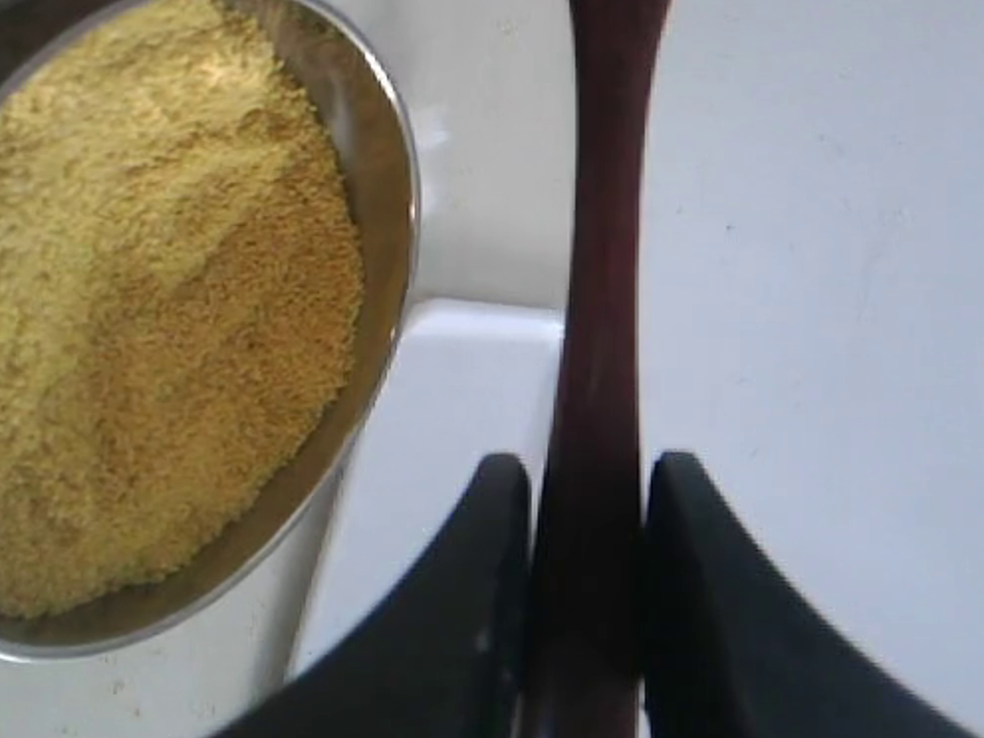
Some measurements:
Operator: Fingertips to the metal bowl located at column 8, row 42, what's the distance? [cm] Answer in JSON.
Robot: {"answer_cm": 11.9}
